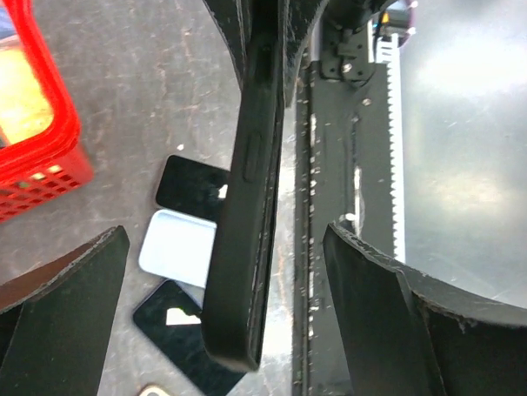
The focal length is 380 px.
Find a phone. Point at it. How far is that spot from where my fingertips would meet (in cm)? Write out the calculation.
Where the fingertips would meet: pixel (225, 235), depth ≈ 14.9 cm
Phone: pixel (192, 187), depth ≈ 46.9 cm
Forward = object depth - fingertip depth = 46.9 - 14.9 = 32.0 cm
Right of the fingertips ≈ -4.5 cm
Down from the fingertips ≈ -1.9 cm
Straight-line distance = √(forward² + right² + down²) = √(32.0² + (-4.5)² + (-1.9)²) = 32.4 cm
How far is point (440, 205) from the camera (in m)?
0.51
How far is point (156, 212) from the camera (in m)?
0.46
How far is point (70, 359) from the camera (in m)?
0.10
